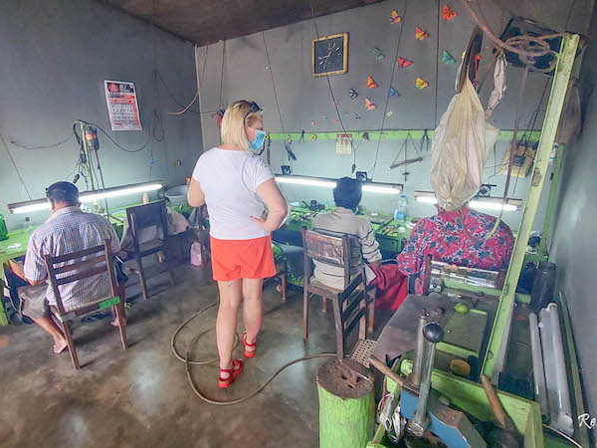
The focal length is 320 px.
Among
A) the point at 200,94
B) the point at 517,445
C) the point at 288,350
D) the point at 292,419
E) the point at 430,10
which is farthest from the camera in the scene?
the point at 200,94

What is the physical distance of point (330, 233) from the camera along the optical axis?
2575 millimetres

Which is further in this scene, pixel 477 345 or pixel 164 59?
pixel 164 59

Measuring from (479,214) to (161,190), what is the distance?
167 inches

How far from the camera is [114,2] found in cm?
387

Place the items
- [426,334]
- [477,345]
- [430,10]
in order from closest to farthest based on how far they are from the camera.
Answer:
1. [426,334]
2. [477,345]
3. [430,10]

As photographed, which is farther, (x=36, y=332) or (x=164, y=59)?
(x=164, y=59)

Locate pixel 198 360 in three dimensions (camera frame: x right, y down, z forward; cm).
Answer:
(-85, 116, 270)

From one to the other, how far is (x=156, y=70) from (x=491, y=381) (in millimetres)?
5135

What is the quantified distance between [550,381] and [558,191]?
2.24m

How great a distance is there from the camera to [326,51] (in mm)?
4135

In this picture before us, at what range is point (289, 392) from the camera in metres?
2.40

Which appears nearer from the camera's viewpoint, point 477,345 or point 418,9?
point 477,345

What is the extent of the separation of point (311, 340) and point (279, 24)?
4.00m

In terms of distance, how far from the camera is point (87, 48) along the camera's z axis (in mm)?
3777

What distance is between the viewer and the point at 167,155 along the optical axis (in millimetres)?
4926

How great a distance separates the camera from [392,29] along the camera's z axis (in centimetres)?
367

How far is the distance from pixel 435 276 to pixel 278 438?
4.80 ft

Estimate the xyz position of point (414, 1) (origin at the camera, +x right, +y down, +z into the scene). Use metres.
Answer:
(1.21, -2.35, 3.50)

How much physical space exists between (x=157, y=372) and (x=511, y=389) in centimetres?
241

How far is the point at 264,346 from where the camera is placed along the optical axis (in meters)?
2.87

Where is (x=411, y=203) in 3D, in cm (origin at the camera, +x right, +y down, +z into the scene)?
(138, -25, 410)

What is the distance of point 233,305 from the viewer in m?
2.25
